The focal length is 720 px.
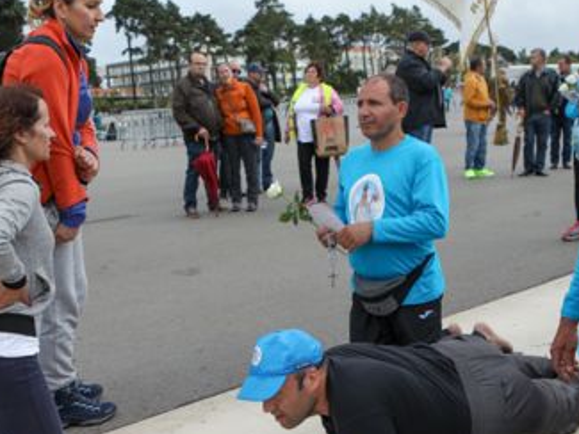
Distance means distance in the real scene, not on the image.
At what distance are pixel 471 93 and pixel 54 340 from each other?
9.19m

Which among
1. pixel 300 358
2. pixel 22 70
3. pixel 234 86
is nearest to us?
pixel 300 358

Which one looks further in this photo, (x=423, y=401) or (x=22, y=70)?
(x=22, y=70)

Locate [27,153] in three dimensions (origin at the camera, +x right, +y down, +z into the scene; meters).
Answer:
(-0.94, -0.23, 2.61)

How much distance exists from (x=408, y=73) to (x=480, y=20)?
4.64ft

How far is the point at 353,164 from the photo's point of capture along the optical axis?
10.7 feet

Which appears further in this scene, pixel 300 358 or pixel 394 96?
pixel 394 96

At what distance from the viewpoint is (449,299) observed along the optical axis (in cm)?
511

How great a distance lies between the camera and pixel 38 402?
2.54 m

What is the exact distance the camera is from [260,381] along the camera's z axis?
220cm

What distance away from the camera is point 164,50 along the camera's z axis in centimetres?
7810

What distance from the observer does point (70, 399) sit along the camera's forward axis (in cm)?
334

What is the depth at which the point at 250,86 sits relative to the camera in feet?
31.0

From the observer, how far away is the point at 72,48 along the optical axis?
312 centimetres

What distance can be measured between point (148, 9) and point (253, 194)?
7275cm

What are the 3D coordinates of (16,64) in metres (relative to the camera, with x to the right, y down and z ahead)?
(-1.09, -0.61, 2.92)

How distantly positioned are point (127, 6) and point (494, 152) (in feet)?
223

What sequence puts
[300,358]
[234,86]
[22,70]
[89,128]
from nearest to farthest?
[300,358]
[22,70]
[89,128]
[234,86]

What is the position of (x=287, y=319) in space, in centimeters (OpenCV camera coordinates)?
(-1, 69, 482)

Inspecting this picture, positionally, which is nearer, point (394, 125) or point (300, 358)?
point (300, 358)

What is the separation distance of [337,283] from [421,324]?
101 inches

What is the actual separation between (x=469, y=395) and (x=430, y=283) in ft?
2.26

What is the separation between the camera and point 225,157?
9286mm
